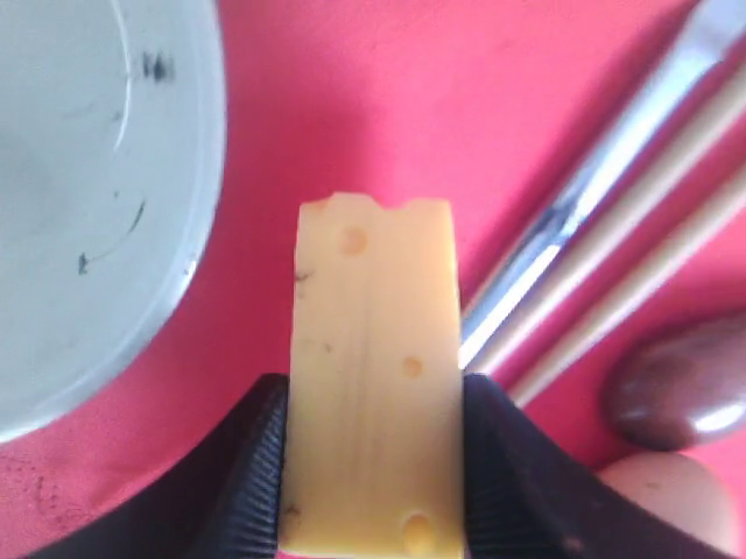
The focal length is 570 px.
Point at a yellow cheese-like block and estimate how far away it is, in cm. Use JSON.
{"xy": [371, 476], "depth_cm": 9.9}
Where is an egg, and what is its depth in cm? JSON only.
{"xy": [669, 483], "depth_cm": 15.2}
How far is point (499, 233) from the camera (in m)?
0.145
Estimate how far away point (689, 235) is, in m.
0.144
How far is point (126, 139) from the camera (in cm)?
12.1
